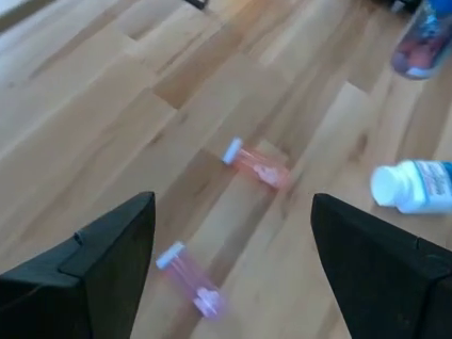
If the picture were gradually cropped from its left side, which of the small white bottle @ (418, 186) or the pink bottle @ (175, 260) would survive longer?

the small white bottle

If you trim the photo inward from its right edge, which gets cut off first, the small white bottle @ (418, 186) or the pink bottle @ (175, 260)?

the small white bottle

